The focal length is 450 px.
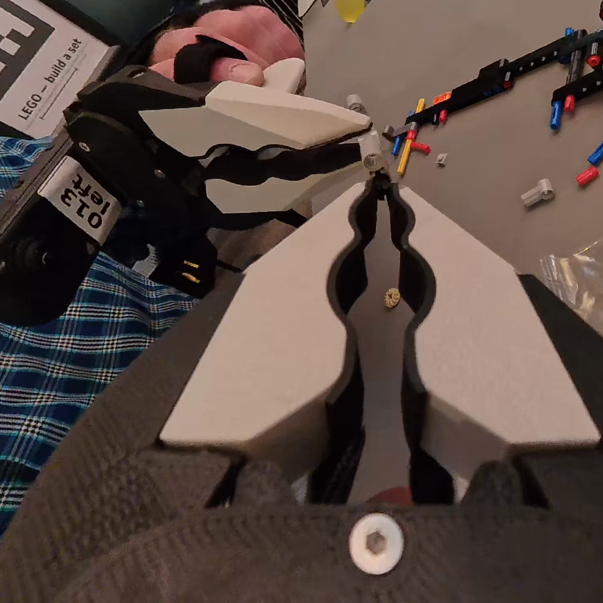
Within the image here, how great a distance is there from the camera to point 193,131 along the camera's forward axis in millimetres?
195

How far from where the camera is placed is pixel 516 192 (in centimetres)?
22.9

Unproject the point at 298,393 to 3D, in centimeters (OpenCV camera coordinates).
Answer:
(0.1, 1.3, 7.4)

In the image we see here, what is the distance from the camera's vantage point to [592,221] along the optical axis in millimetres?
185

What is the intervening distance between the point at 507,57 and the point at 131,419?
31.8 cm

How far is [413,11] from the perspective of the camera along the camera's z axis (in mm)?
422

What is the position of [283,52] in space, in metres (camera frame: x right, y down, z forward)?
(-0.009, -0.137, 0.236)

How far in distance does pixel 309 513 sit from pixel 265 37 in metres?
0.24

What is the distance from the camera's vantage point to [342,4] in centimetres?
59.4

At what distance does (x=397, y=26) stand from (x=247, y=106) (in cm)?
37.3

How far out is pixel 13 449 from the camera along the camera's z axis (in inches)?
10.34

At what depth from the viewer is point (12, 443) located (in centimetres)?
26.4

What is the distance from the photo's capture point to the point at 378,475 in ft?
0.82

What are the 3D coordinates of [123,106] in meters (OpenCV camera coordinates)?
(-0.075, -0.086, 0.202)

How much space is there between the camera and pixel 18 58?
677mm
